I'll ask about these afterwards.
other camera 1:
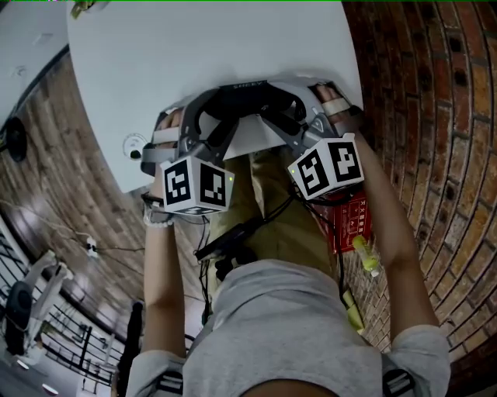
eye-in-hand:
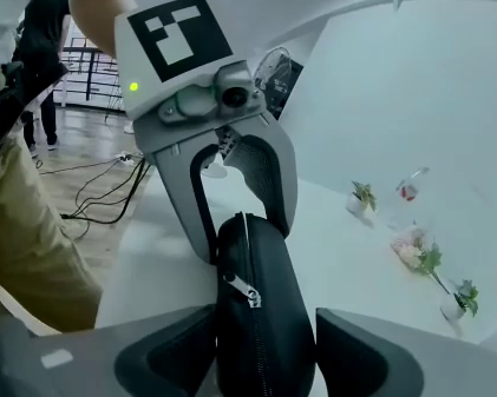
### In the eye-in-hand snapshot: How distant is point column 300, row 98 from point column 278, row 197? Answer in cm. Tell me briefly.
From point column 278, row 197 to point column 300, row 98 it is 196.3 centimeters.

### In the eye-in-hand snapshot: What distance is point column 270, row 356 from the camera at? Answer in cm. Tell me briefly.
Looking through the camera, point column 270, row 356 is about 7.5 centimeters away.

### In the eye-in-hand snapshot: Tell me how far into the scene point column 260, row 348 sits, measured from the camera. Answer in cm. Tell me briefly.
From the lens, point column 260, row 348 is about 7.9 centimeters away.

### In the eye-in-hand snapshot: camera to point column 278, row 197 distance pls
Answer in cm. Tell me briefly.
From the lens, point column 278, row 197 is about 15.4 centimeters away.

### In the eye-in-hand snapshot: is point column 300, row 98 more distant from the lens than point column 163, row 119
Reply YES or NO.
YES

